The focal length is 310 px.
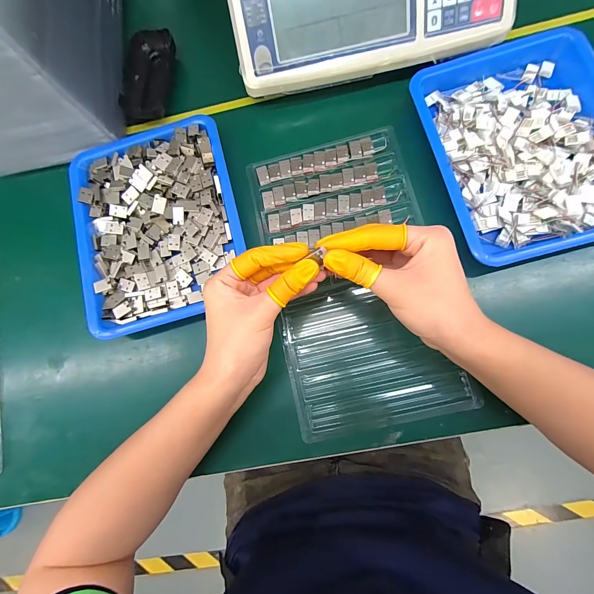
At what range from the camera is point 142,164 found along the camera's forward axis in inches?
12.87

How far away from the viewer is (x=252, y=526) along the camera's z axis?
0.394 m

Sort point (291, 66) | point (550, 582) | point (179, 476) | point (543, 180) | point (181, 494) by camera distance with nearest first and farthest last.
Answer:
point (179, 476) < point (543, 180) < point (291, 66) < point (550, 582) < point (181, 494)

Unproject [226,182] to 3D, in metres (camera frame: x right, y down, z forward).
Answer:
(-0.073, -0.119, 0.317)

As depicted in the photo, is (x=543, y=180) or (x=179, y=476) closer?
(x=179, y=476)

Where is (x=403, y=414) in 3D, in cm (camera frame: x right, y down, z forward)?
(9.9, 11.0, 28.5)

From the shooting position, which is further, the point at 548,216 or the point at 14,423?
the point at 14,423

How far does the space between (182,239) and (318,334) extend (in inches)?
6.89

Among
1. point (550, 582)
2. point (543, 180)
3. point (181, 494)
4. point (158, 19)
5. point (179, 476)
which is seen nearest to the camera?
point (179, 476)

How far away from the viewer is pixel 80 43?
0.994 ft

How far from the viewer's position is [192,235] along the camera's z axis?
32.4 centimetres

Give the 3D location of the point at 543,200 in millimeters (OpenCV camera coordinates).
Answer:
(226, -88, 280)

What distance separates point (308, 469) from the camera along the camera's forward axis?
0.435 metres

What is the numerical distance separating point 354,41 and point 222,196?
20.8cm

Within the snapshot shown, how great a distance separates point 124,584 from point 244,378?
8.27 inches

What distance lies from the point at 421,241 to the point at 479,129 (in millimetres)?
181

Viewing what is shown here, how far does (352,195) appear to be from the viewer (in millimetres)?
319

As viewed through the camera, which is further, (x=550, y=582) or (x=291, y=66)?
(x=550, y=582)

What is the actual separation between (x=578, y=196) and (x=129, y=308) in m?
0.435

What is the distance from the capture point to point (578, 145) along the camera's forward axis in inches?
11.44

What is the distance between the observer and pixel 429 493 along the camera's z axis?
1.277ft

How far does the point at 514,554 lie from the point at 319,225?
1.168 m

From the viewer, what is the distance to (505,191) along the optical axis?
0.961 ft
